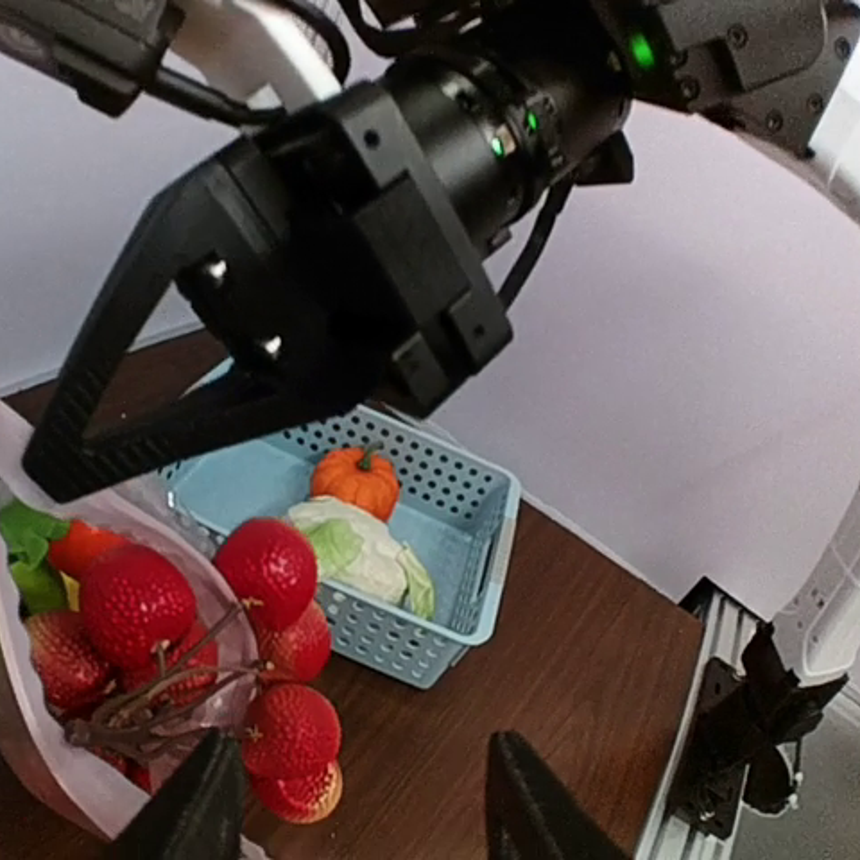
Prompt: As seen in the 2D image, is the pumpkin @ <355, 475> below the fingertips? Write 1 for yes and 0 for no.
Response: 0

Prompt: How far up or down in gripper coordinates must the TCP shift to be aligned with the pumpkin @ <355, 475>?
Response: 5.9 in down

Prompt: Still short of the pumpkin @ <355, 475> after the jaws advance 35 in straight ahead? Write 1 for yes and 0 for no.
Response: 0

